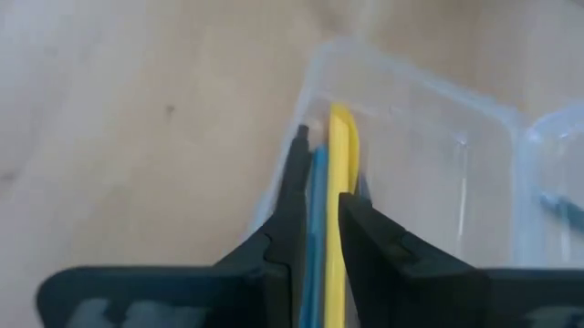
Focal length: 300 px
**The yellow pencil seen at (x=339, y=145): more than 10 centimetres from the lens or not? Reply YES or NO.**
YES

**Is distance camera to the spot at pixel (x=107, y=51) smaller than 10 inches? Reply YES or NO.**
YES

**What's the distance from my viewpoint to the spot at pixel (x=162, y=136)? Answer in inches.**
That's 6.0 inches.

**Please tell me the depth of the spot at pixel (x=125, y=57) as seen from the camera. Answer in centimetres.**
I'd say 16.0 centimetres.

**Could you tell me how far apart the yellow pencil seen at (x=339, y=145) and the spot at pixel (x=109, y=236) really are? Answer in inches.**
About 4.8 inches, straight-line.

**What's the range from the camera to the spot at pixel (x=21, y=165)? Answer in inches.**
Looks like 5.2 inches.

